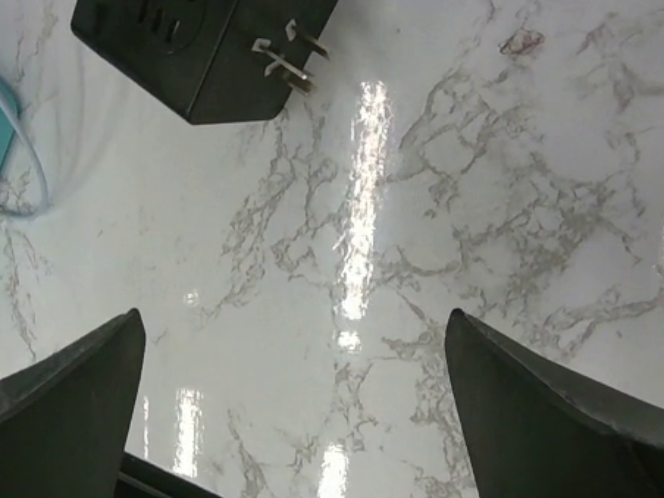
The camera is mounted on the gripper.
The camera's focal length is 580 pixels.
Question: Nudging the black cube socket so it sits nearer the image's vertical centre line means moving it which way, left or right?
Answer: right

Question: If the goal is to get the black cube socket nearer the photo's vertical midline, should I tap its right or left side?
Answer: left

